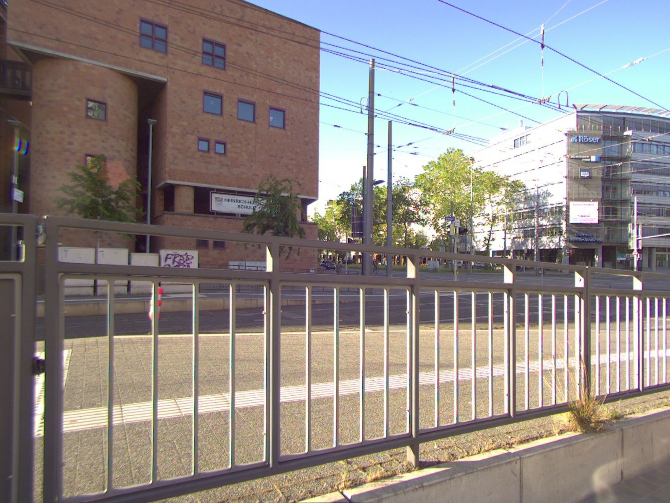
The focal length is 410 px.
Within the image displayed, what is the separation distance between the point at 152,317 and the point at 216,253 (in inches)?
828

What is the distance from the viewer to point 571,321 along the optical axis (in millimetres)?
9405

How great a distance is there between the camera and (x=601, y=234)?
66951 millimetres

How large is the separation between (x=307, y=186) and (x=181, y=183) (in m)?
10.0

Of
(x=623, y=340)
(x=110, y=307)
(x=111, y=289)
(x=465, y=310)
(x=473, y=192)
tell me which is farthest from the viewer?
(x=473, y=192)

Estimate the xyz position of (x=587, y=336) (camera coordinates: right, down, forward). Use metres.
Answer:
(3.98, 1.30, 6.52)

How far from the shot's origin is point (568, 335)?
256 inches

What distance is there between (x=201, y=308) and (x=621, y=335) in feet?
30.3

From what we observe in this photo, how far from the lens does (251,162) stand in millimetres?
31329

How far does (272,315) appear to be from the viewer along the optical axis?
32.9 feet

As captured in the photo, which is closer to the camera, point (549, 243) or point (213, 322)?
point (213, 322)

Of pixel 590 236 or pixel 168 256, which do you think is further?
pixel 590 236

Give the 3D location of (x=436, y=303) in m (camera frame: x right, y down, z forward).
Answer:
(3.15, 1.56, 12.88)

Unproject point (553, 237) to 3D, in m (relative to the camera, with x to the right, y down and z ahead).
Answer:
(36.00, -2.20, 68.19)

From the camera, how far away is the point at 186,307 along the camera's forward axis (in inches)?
426

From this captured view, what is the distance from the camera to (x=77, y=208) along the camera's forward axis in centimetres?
2165

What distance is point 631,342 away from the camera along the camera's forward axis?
595cm

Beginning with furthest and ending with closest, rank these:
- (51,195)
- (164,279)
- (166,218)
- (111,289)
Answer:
1. (166,218)
2. (51,195)
3. (164,279)
4. (111,289)

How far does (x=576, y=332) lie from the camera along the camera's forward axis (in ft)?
22.6

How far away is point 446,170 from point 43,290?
208 ft

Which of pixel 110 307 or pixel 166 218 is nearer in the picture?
pixel 110 307

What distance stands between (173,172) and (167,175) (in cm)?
47

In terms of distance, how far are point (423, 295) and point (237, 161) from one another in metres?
20.1
